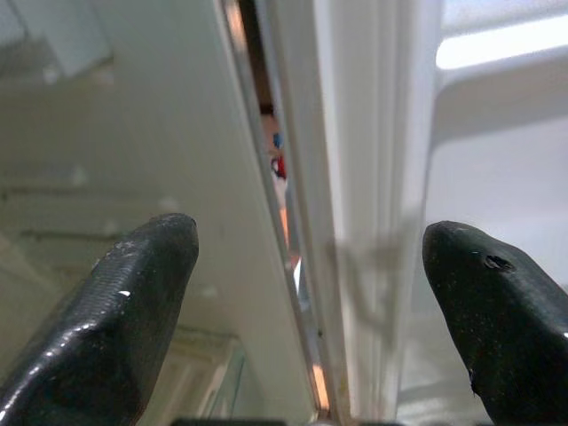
For pixel (303, 382) versus pixel (302, 307), closer to the camera is pixel (302, 307).
For pixel (485, 344) versus pixel (502, 208), closer to the camera is pixel (485, 344).
For pixel (235, 32) versus pixel (198, 185), closer to the camera is pixel (235, 32).
From where the picture was taken, pixel (309, 167) is about 24.4 centimetres away.
A string stretched from pixel (502, 208) to pixel (309, 167) would measure 18.6 centimetres.
The segment joining pixel (235, 32) and pixel (485, 344) has a length of 20.3 centimetres.
